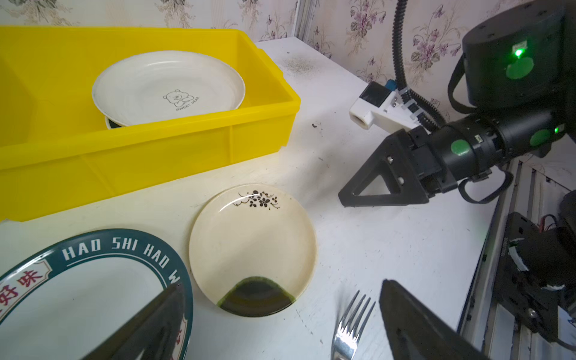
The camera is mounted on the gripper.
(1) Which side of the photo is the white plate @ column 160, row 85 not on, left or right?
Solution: right
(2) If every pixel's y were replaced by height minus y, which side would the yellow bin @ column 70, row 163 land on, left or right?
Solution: left
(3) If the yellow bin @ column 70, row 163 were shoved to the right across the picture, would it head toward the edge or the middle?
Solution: the middle
